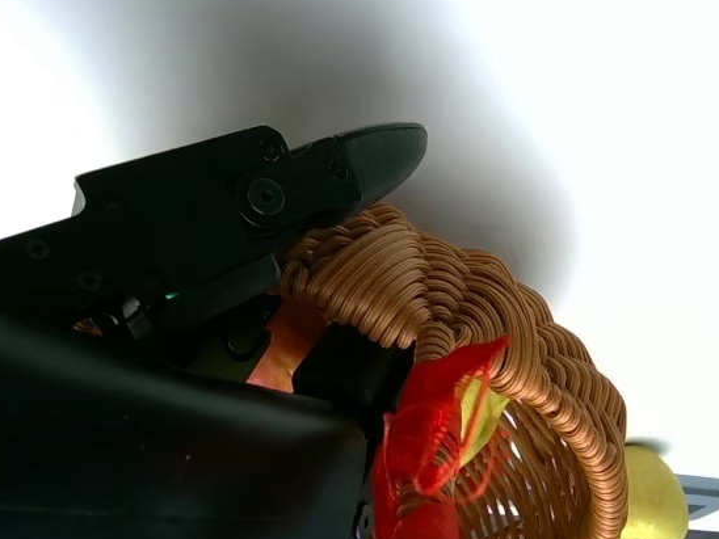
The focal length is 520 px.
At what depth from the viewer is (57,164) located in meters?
0.177

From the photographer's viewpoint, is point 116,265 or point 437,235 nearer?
point 116,265

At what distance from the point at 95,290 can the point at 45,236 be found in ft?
0.035

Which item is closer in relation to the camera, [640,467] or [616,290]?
[616,290]

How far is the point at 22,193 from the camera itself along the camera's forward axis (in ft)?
0.612

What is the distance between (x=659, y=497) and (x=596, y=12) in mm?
305

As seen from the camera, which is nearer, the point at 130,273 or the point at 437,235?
the point at 130,273

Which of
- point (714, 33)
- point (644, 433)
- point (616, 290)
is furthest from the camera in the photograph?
point (644, 433)

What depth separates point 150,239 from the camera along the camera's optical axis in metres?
0.080

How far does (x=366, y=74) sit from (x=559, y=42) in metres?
0.054

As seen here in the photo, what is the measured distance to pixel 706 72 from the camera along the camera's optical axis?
147mm

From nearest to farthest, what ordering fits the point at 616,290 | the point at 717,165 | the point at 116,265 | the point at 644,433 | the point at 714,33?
the point at 116,265 → the point at 714,33 → the point at 717,165 → the point at 616,290 → the point at 644,433

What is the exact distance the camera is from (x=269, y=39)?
14.4 centimetres

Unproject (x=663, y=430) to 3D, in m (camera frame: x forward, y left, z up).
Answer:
(0.308, -0.187, -0.099)

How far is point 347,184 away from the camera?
3.85 inches

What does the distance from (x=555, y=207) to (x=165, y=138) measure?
13.4cm

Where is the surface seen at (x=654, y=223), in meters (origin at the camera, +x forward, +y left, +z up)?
(0.186, -0.107, 0.017)

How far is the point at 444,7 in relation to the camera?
0.447 feet

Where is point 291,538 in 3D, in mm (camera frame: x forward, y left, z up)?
(76, 10, -41)

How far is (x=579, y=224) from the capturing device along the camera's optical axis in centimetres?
18.8

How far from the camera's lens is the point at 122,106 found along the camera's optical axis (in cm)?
16.1

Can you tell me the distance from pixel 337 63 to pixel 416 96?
25 millimetres

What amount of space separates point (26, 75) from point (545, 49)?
0.491ft
